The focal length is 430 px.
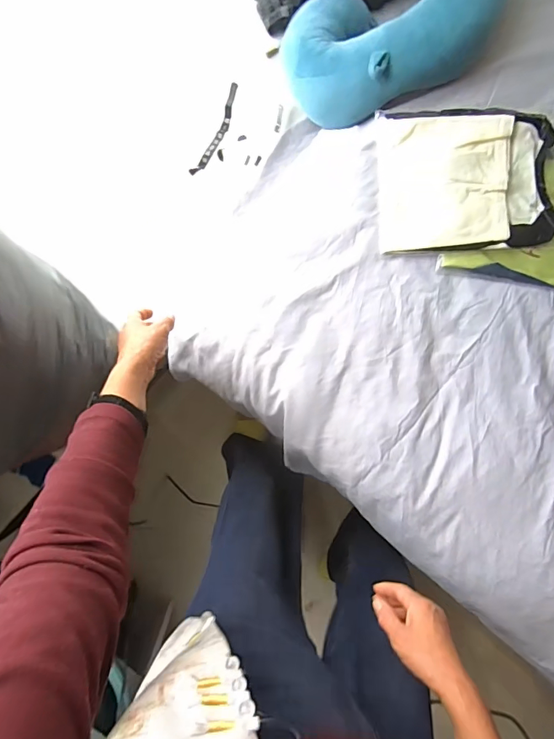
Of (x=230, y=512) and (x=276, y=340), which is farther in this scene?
(x=230, y=512)

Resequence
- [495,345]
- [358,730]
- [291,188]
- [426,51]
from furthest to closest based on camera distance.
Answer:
[291,188]
[495,345]
[426,51]
[358,730]

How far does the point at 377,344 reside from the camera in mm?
671

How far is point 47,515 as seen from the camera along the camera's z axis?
0.336 metres

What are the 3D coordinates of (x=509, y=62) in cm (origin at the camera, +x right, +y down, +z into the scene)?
(35.3, -46.3, 64.0)

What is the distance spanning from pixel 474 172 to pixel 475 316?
21.2cm

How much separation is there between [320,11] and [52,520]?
2.615ft

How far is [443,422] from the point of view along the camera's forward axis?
0.691 metres

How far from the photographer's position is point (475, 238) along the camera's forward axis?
638 millimetres

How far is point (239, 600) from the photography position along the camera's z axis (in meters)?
0.579

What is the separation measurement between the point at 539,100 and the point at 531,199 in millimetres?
156

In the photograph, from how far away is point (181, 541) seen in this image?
1.493m

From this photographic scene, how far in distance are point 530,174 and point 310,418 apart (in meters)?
0.499

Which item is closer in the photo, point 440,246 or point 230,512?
point 440,246

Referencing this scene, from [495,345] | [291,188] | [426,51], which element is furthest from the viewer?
[291,188]

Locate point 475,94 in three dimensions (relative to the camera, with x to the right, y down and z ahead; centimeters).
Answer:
(30.2, -41.5, 64.2)

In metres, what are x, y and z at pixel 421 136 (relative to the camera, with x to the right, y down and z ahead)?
(0.213, -0.342, 0.627)

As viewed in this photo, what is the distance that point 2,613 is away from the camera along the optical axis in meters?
0.261

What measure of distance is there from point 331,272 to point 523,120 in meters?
0.360

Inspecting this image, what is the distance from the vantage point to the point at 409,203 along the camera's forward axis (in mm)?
636

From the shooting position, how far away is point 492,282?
2.182ft

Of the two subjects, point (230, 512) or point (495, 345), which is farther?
point (230, 512)

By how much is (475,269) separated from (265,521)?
537 millimetres
